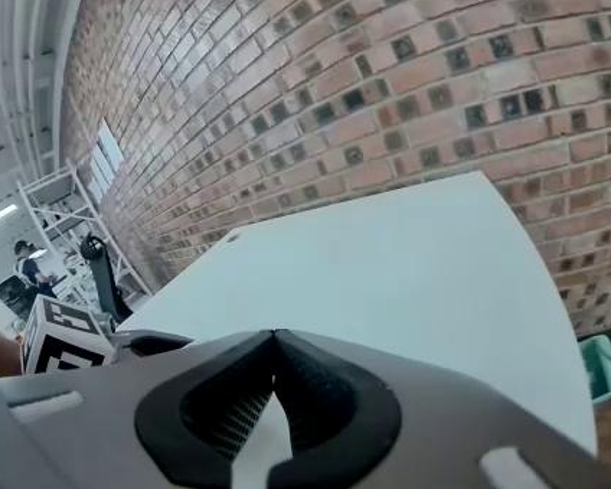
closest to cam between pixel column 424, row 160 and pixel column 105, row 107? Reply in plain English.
Closer: pixel column 424, row 160

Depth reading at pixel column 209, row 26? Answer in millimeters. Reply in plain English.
It's 405 mm away.

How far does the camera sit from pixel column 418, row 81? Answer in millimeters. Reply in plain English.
It's about 358 mm away.

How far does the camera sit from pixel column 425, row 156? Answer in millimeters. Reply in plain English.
That's 443 mm.

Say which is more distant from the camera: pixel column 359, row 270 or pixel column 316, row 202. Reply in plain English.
Pixel column 316, row 202 is more distant.

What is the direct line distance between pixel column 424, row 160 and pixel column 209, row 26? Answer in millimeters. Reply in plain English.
Estimated: 684 mm.

